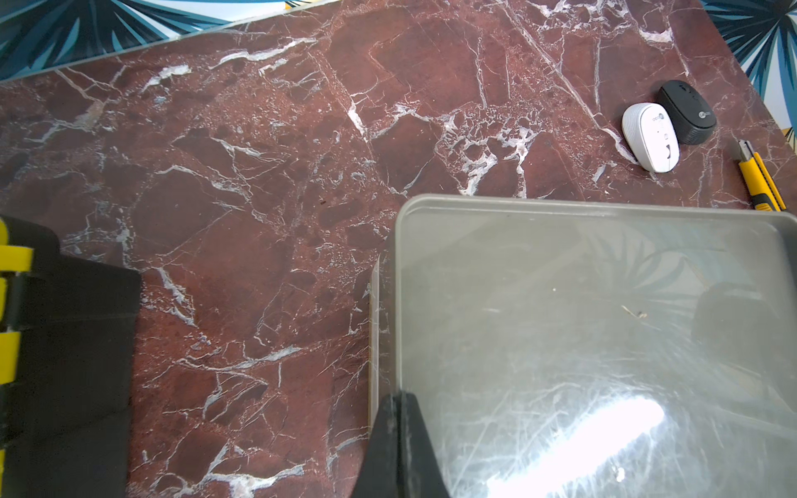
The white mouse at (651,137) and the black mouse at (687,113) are 8.0 centimeters apart.
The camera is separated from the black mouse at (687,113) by 39.7 centimeters.
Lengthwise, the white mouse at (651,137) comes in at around 9.6 centimeters.
